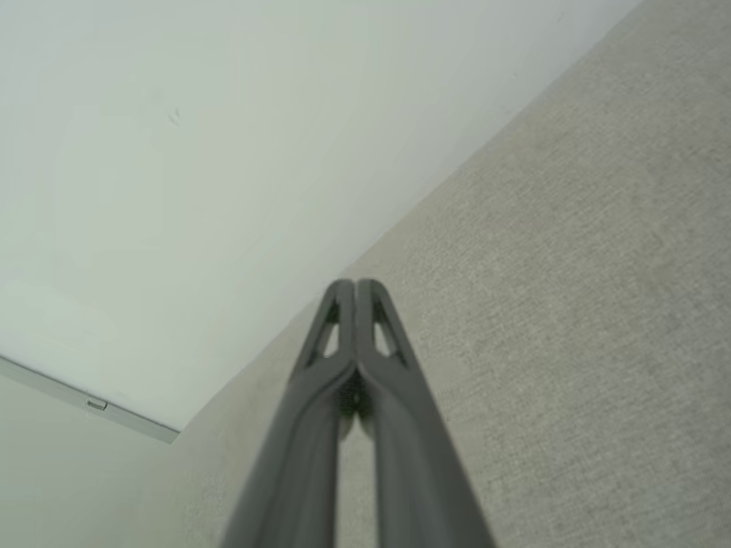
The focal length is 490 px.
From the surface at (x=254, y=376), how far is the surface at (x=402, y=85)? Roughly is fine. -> ~39cm
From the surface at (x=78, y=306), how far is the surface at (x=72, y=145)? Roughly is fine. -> ~31cm
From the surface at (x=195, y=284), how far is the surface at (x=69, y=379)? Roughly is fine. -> ~41cm
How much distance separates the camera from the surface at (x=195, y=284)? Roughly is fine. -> ~79cm
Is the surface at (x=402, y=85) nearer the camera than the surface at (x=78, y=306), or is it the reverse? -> the surface at (x=402, y=85)
